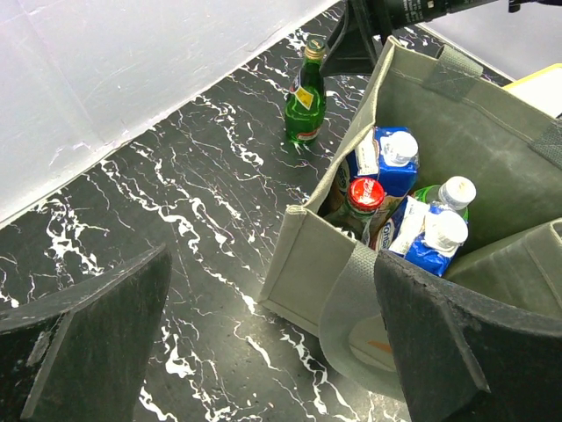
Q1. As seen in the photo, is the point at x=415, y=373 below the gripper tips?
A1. Yes.

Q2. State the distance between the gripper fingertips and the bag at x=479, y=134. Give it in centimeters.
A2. 29.1 cm.

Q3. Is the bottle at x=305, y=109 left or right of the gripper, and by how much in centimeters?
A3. Right 4.7 cm.

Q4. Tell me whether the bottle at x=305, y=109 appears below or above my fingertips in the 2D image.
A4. Above.

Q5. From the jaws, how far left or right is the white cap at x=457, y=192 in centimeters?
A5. Right 18.1 cm.

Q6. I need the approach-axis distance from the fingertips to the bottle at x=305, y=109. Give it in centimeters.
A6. 39.6 cm.

